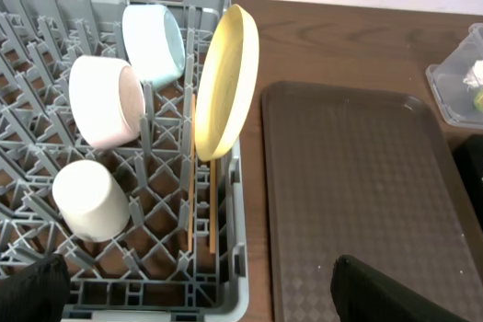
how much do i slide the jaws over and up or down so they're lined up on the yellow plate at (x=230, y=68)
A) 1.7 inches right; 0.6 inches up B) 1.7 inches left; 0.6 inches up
A
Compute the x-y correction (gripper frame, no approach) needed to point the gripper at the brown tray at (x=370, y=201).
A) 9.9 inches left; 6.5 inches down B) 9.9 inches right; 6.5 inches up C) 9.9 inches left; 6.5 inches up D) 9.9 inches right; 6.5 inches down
D
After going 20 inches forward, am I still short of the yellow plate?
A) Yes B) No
B
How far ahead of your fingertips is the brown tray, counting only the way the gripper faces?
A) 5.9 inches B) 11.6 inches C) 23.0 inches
B
